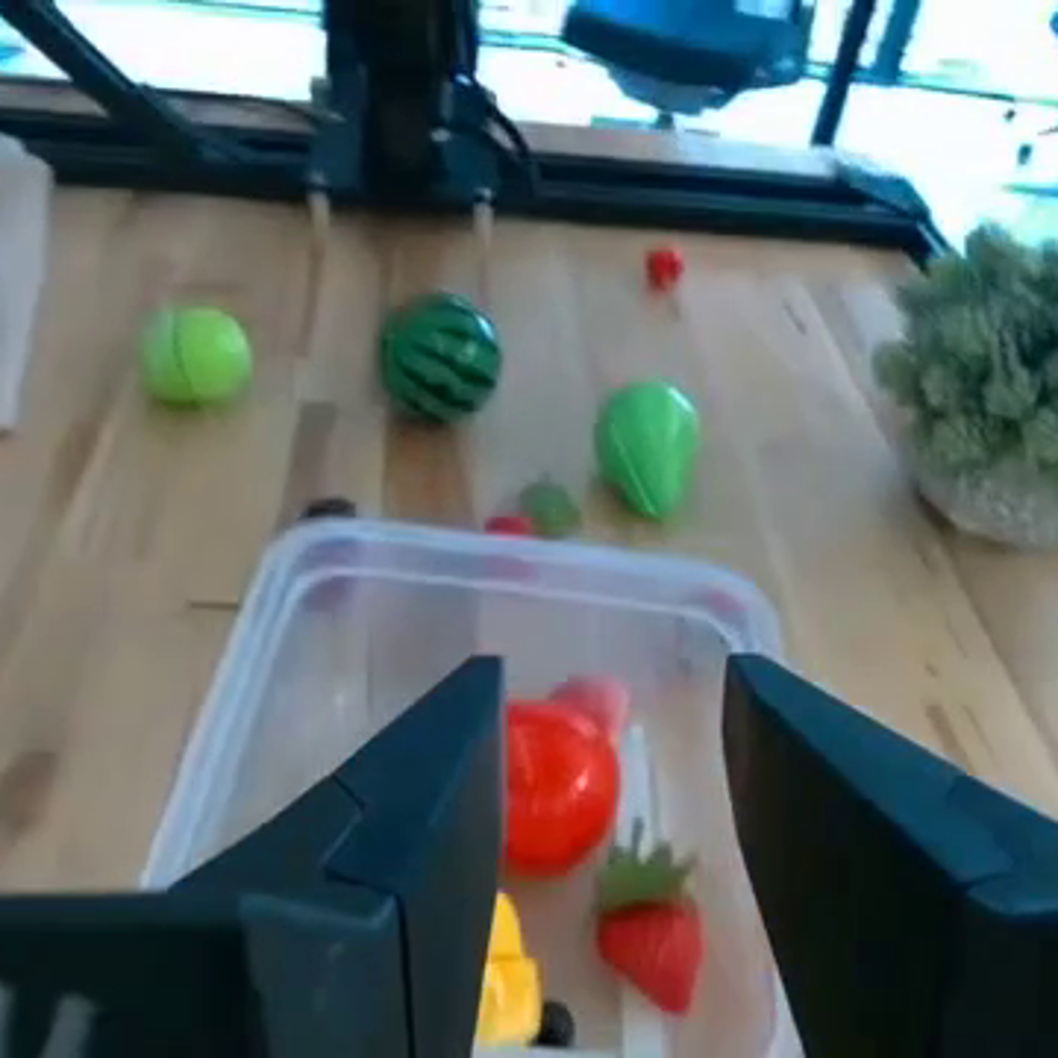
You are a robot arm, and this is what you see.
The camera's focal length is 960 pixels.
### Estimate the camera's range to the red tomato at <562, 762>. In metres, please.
I'd estimate 0.294m.

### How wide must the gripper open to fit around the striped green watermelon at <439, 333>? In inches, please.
I'd say 2.2in.

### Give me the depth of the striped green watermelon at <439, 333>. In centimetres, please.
Looks like 44.5cm.

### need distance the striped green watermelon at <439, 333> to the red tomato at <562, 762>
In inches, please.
Around 9.0in, point to point.

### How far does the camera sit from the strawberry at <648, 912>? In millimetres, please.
284mm from the camera.

